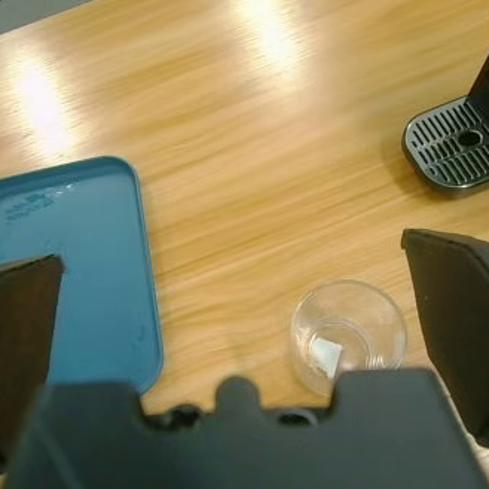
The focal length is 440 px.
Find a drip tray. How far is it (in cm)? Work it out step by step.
Pixel: (452, 146)
Edges: (426, 112), (481, 184)
Apparent size = sqrt((481 - 426)^2 + (184 - 112)^2) = 91 px
Actual size: about 8.2 cm
Depth = focal length * actual size / apparent size = 440 * 8.2 / 91 = 39.6 cm
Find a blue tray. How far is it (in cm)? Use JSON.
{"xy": [79, 213], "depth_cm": 42.2}
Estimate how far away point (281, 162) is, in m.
0.421
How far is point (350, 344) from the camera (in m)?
0.356
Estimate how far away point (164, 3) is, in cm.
50.8
